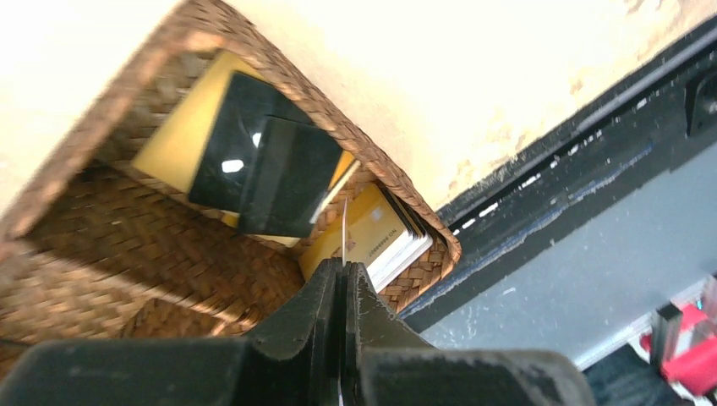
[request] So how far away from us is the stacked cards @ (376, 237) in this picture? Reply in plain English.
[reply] That's 24.2 cm.
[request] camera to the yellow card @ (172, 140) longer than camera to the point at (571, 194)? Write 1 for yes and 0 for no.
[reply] 0
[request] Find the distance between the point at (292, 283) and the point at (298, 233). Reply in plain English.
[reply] Roughly 3.6 cm in a straight line.
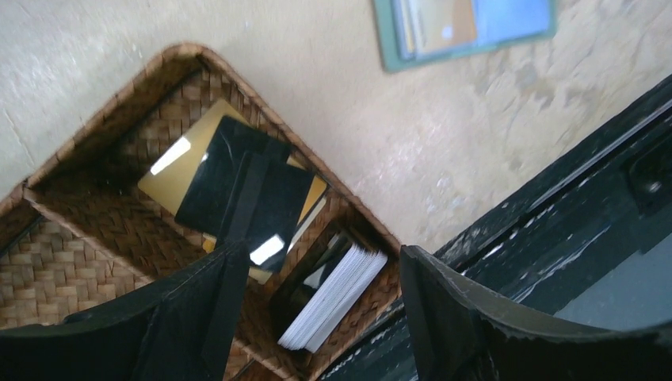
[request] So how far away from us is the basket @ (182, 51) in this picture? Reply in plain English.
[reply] That's 16.0 cm.
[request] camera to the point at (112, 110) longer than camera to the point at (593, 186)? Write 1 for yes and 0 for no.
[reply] 0
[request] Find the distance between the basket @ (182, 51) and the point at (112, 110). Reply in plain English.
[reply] Roughly 4.4 cm in a straight line.
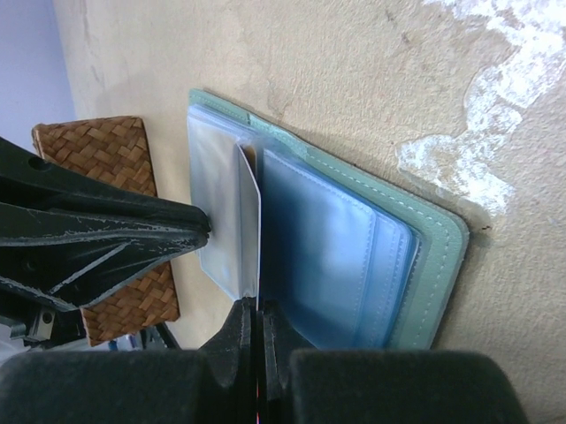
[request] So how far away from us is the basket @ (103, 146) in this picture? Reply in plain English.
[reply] That's 29.2 cm.
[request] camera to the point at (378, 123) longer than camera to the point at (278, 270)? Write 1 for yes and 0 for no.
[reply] 0
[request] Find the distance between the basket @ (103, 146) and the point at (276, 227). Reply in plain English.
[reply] Roughly 20.3 cm in a straight line.
